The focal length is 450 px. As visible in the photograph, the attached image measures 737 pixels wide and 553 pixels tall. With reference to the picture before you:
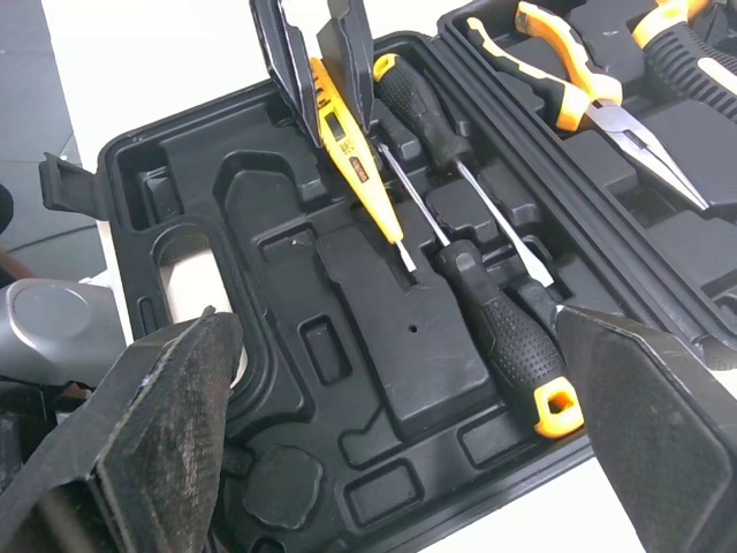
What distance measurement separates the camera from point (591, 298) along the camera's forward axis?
0.168 metres

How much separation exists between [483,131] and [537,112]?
0.030 meters

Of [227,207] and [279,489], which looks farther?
[227,207]

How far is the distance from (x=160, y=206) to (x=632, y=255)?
21.3cm

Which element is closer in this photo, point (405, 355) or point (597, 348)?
point (597, 348)

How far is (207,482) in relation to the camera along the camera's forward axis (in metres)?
0.077

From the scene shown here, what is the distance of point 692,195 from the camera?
18.4cm

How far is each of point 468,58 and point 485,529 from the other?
0.713 feet

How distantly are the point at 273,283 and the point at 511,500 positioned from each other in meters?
0.120

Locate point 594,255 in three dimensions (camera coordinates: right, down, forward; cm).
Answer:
(8.9, -1.0, 17.5)

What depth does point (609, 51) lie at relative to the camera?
232 millimetres

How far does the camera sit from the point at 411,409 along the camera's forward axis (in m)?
0.158

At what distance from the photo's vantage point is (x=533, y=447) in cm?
15.2

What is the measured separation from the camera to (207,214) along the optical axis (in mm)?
207

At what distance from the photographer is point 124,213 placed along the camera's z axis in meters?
0.204

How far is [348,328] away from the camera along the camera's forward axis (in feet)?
0.596

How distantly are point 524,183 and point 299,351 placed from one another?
12.1 centimetres

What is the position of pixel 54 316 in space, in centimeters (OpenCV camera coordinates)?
(-25.0, 2.9, 36.0)

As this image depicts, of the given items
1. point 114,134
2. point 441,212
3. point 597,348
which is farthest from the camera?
point 114,134

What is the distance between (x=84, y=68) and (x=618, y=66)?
327 millimetres

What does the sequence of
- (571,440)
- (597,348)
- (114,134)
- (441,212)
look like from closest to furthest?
(597,348)
(571,440)
(441,212)
(114,134)

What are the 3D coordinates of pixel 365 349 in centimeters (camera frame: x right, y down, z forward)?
(-0.1, 2.6, 17.3)

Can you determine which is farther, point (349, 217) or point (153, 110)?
point (153, 110)
